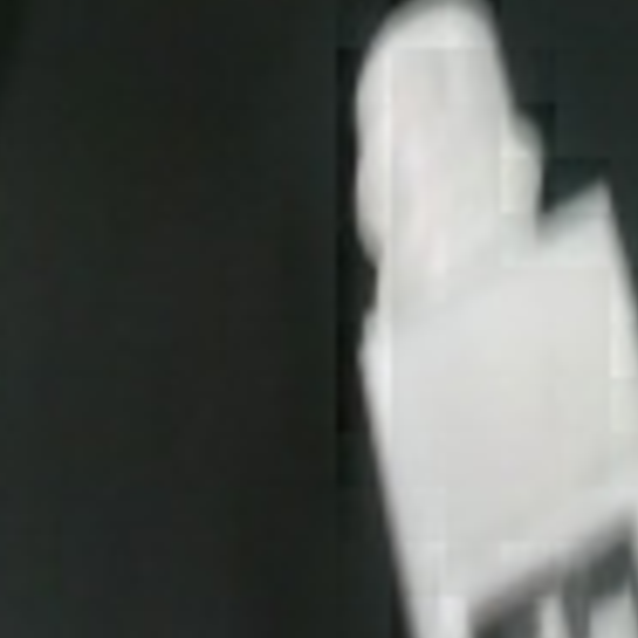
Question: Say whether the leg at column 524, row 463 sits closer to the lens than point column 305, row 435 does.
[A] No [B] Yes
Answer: B

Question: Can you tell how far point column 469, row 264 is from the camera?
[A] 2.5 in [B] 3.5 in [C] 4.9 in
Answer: C

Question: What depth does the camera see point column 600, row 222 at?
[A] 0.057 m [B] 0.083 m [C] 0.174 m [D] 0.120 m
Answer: D

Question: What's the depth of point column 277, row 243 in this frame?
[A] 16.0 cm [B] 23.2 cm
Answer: A

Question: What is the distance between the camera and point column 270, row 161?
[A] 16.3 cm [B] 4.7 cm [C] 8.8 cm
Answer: A

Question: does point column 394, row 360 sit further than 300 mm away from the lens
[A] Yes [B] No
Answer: B

